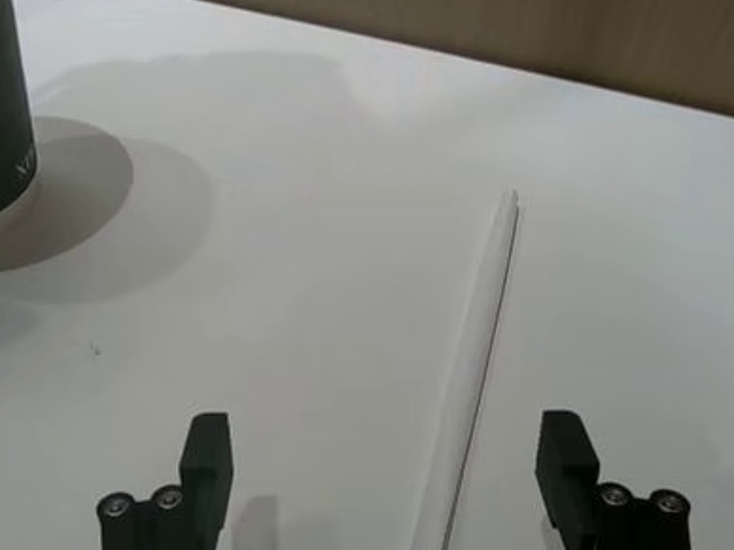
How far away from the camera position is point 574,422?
0.169 m

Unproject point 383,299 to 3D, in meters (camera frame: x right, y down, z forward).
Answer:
(0.005, 0.008, 0.256)

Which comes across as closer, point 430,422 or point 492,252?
point 430,422

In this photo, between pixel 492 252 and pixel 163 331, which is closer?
pixel 163 331

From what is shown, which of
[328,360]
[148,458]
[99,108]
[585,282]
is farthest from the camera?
[99,108]

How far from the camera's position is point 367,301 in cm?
25.4

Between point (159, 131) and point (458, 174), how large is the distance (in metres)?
0.127

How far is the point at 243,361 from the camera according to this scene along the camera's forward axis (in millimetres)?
233

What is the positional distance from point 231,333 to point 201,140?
0.106 m

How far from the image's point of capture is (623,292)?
26.7 cm

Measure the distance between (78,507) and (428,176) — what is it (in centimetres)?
18.0

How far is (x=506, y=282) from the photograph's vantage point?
0.872ft

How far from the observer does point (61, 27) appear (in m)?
0.374

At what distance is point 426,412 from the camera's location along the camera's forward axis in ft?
0.741

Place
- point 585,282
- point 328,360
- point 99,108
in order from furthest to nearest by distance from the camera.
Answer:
point 99,108 > point 585,282 > point 328,360

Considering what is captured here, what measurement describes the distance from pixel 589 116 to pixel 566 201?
63mm

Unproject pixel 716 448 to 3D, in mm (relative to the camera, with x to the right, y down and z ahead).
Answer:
(105, 52, 225)

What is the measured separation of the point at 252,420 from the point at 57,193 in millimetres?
129

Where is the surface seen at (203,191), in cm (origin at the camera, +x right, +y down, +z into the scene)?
(-6.4, -3.2, 28.8)

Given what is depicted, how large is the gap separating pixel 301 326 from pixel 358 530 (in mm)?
72

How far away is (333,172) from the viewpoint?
301mm

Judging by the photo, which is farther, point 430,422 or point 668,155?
point 668,155

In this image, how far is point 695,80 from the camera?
0.346 m
